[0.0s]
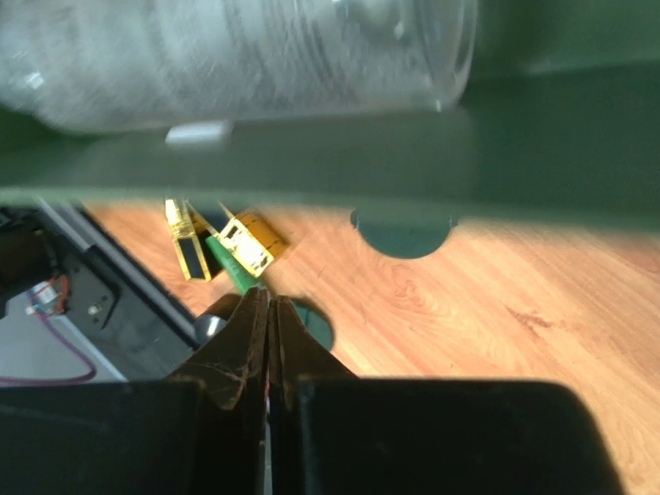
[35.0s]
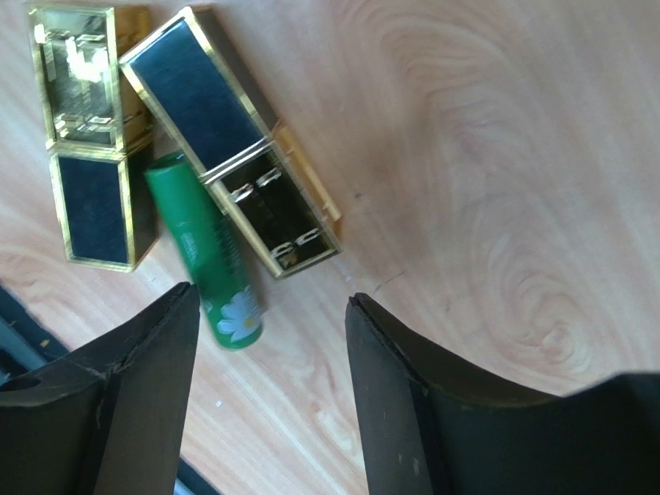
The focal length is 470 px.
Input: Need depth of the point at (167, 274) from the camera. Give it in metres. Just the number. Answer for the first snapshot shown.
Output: 0.394
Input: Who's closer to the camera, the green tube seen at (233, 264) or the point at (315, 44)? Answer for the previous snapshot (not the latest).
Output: point at (315, 44)
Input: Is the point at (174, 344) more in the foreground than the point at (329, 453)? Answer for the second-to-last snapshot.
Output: No
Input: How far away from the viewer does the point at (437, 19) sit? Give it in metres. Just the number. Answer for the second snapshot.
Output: 0.126
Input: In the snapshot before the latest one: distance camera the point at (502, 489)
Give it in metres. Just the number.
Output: 0.031
